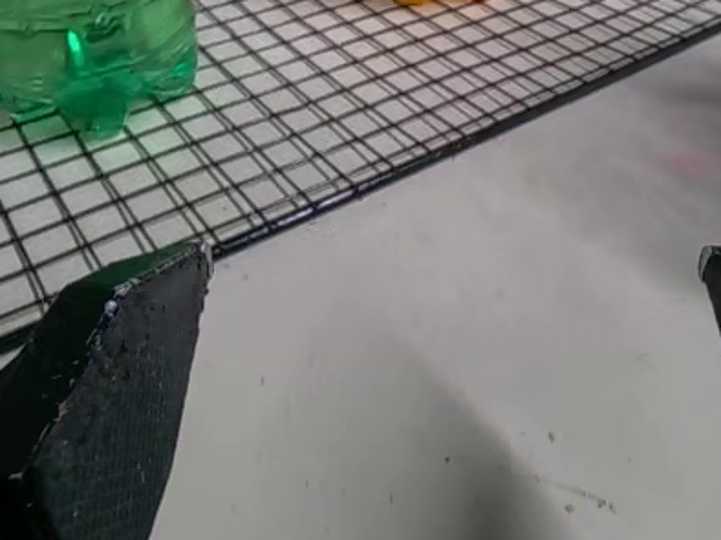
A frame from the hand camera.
depth to point <304, 304>	15.6 cm
depth to point <559, 74>	22.2 cm
depth to point <495, 372>	14.4 cm
depth to point <37, 94>	18.7 cm
depth to point <306, 268>	16.4 cm
depth to point <436, 432>	13.4 cm
